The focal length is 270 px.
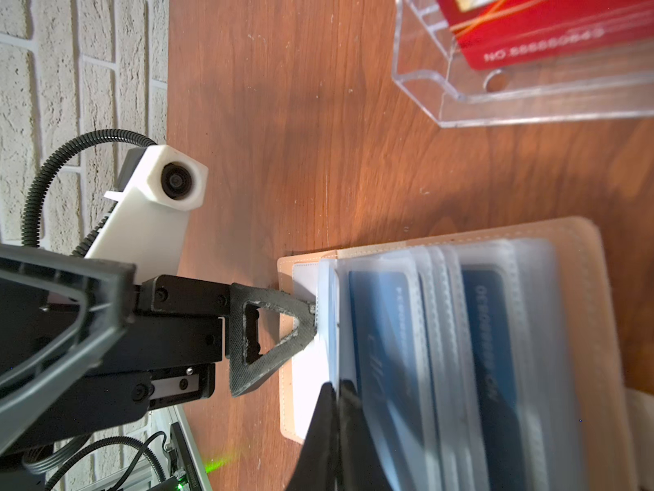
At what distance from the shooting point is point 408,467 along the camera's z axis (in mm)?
77

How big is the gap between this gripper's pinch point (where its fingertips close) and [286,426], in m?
0.116

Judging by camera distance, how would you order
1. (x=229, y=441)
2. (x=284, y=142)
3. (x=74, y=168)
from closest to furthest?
1. (x=284, y=142)
2. (x=229, y=441)
3. (x=74, y=168)

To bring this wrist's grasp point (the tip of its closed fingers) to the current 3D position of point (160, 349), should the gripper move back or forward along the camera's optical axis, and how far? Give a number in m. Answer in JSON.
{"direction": "forward", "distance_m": 0.063}

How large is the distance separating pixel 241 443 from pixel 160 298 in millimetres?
171

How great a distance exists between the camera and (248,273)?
0.228m

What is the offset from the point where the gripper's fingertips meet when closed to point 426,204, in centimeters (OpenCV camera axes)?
(3.2, -6.4, 0.6)

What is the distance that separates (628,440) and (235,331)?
0.601 ft

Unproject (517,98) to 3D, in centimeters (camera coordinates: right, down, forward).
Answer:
(5.5, -4.0, 7.7)

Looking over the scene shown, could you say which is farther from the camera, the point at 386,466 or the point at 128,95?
the point at 128,95

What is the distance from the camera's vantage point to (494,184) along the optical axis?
3.27 inches

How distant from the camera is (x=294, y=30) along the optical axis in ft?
0.537

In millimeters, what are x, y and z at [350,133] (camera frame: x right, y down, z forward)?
(11, -50, 130)

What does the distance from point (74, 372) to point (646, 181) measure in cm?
15.8

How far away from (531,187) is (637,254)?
1.06 inches

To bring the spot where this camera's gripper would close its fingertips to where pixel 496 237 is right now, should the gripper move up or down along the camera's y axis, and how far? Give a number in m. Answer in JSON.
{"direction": "up", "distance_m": 0.051}

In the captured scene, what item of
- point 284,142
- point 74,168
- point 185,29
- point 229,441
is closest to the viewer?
point 284,142

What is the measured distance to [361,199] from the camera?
12.7cm

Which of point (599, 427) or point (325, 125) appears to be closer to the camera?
point (599, 427)

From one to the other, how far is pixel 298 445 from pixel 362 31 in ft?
0.729

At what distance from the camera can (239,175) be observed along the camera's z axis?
238 mm

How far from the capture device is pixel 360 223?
0.419 feet

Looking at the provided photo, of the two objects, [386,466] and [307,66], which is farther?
[307,66]

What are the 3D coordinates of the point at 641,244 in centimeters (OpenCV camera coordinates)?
(7.3, 0.0, 6.0)

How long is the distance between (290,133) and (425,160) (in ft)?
0.323

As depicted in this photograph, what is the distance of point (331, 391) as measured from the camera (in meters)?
0.088

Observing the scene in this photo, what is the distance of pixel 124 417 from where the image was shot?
14.2 cm
